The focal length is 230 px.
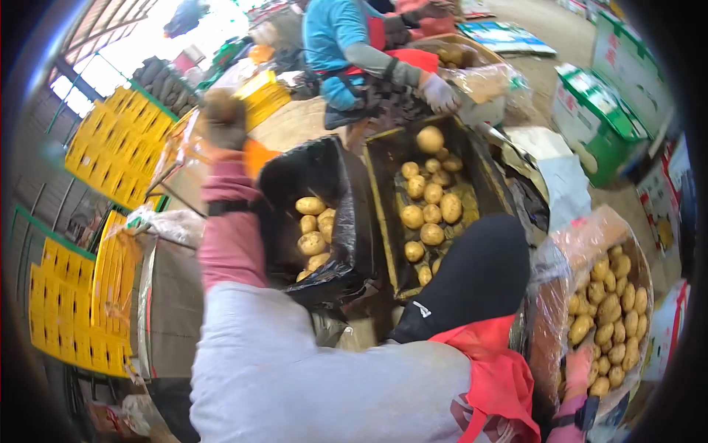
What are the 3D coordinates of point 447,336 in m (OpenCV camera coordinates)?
(0.174, 0.195, 0.344)

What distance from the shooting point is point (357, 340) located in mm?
775

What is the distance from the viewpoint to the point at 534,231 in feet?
2.076

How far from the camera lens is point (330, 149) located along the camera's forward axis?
2.426 ft

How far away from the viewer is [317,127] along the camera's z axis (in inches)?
57.92

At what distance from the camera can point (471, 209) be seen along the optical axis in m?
0.792

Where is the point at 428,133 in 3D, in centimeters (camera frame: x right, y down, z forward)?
(25.1, -30.3, 66.0)

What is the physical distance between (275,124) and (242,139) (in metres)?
1.446

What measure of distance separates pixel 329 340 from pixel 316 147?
68.1 cm

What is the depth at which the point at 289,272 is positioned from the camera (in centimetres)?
78.9

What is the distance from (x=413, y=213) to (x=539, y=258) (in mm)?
469

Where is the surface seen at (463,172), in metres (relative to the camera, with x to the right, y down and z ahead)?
(0.474, -0.229, 0.844)

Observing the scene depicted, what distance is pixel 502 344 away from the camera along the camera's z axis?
31.1cm

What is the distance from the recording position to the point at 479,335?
1.056 ft

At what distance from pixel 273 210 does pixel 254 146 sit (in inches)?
15.27

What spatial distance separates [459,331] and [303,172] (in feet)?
2.246

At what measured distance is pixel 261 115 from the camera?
65.79 inches
